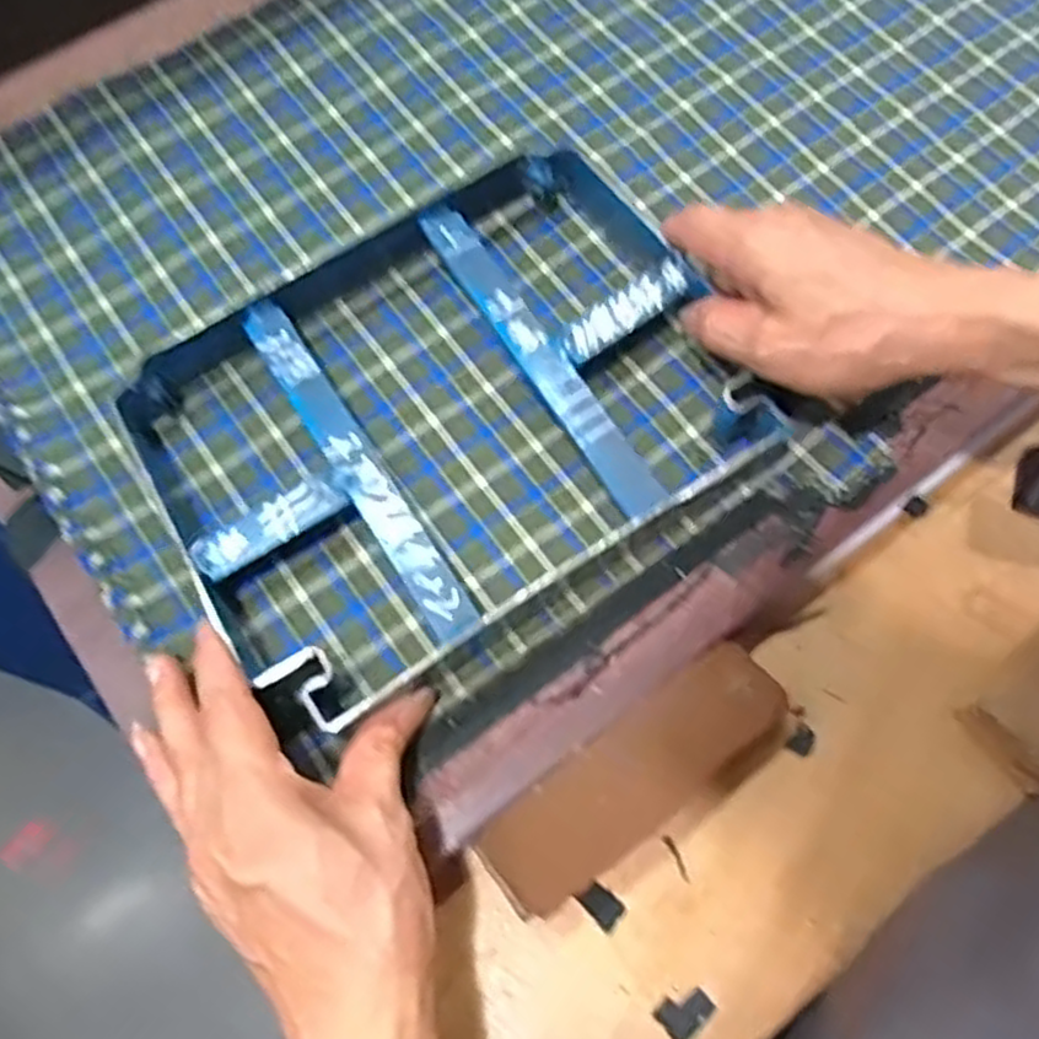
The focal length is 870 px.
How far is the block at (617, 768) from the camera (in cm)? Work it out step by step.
Opposite edges: (503, 891), (777, 680)
Actual span ≈ 15.2 cm
Apparent span = sqrt((777 - 503)^2 + (891 - 680)^2) = 346 px
Depth = focal length * actual span / apparent span = 870 * 15.2 / 346 = 38.2 cm
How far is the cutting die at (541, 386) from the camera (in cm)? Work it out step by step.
Opposite edges: (197, 581), (690, 263)
Actual span ≈ 27.1 cm
Apparent span = sqrt((690 - 197)^2 + (581 - 263)^2) = 587 px
Depth = focal length * actual span / apparent span = 870 * 27.1 / 587 = 40.2 cm
